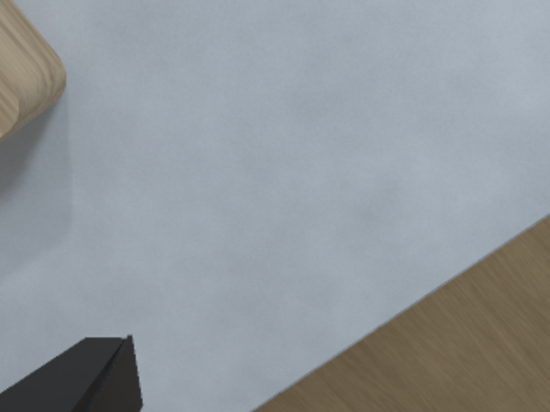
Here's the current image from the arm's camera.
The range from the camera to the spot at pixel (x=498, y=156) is 24 cm.
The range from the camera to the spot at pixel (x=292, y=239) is 27 cm.
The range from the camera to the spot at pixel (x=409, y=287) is 27 cm.
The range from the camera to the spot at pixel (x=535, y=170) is 24 cm.
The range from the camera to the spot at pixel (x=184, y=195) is 26 cm.
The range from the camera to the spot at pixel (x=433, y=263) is 26 cm.
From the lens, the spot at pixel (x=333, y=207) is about 26 cm away.
